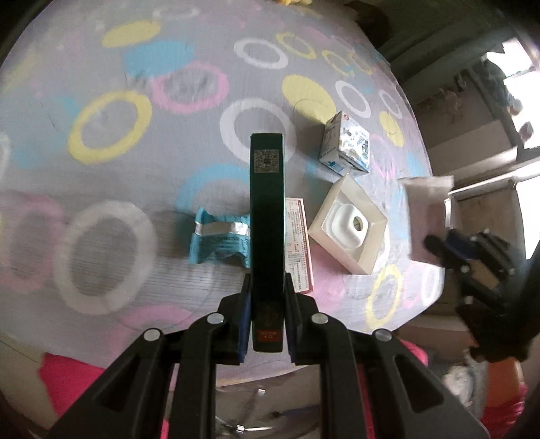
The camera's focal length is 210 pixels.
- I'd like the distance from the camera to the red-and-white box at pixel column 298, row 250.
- 20.2 centimetres.
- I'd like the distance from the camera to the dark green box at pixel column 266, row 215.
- 9.9 centimetres.
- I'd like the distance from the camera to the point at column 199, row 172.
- 20.0 centimetres.
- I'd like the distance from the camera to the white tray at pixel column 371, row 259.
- 25.5 centimetres.
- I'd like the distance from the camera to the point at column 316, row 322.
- 7.6 centimetres.
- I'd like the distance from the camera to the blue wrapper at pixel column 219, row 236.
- 17.7 centimetres.
